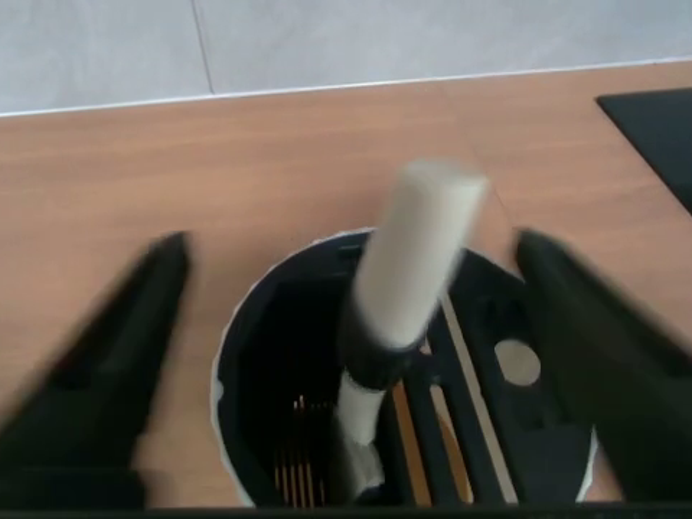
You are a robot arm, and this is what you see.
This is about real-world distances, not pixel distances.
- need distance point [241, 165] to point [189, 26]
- 164 mm.
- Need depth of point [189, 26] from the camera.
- 525 mm.
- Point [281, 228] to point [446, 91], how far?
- 298 mm.
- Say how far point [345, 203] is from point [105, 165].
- 289 mm.
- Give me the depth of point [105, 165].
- 543 mm.
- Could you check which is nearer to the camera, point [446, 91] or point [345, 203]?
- Point [345, 203].
